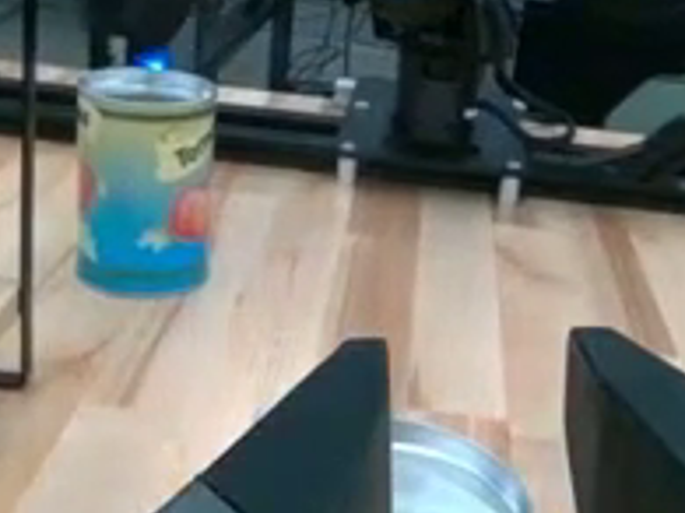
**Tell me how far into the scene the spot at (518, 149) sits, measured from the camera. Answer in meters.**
~0.765m

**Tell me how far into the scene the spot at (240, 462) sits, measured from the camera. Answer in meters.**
~0.078m

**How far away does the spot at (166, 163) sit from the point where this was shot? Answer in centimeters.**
~54.7cm

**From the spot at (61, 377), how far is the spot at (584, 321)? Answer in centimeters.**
~26.2cm

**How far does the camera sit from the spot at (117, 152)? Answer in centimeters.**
~54.4cm

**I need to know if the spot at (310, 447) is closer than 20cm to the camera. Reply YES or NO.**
YES

